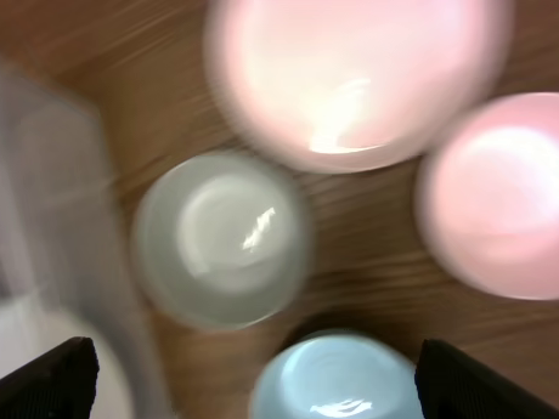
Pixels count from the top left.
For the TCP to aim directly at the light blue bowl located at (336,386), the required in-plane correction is 0.06 meters right and 0.17 meters down.
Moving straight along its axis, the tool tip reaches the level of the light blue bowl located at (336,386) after 0.15 meters.
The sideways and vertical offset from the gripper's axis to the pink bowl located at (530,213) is 0.19 meters right and 0.04 meters down.
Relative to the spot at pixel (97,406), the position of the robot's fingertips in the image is higher.
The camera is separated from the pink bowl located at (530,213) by 0.26 meters.
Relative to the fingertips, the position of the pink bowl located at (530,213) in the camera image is higher.
